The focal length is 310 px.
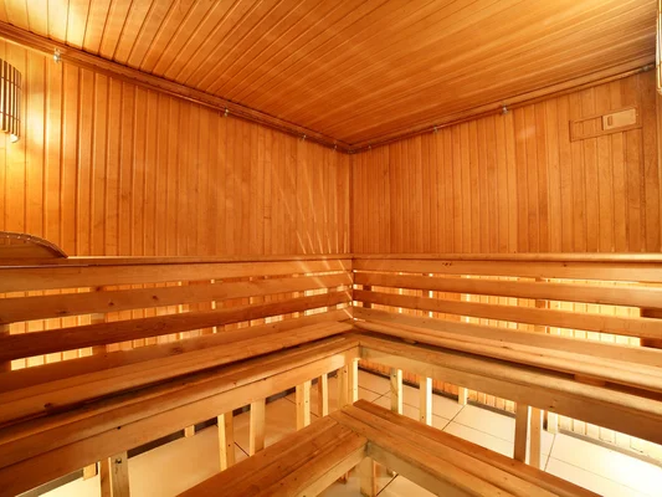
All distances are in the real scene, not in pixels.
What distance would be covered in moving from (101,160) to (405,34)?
108 inches

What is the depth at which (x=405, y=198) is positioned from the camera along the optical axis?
4270mm

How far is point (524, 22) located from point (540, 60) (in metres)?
0.61

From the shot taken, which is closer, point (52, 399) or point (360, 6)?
point (52, 399)

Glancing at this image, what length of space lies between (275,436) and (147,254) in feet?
7.16

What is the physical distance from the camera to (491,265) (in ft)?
8.39

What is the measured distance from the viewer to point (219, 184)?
134 inches

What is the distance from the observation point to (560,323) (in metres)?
2.21

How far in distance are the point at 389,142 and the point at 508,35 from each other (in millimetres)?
2137

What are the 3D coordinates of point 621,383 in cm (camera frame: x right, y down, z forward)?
(166, 77, 171)

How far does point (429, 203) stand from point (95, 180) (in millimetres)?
3603

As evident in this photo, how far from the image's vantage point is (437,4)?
2057 millimetres

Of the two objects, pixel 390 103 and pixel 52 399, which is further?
pixel 390 103

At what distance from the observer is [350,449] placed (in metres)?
1.79

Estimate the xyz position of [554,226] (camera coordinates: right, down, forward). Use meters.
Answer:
(2.33, -0.22, 3.13)

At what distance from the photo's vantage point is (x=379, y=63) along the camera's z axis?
2.72 metres

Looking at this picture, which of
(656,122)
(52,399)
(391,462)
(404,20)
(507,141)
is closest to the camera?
(52,399)

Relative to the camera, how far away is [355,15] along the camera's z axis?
216 cm

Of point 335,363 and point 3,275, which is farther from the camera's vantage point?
point 335,363

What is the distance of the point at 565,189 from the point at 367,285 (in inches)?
89.4

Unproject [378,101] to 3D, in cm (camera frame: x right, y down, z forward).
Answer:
(53, -164, 340)

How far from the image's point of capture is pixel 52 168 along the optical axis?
2.49 meters

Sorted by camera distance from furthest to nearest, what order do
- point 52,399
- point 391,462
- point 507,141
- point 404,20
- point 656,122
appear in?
point 507,141 → point 656,122 → point 404,20 → point 391,462 → point 52,399
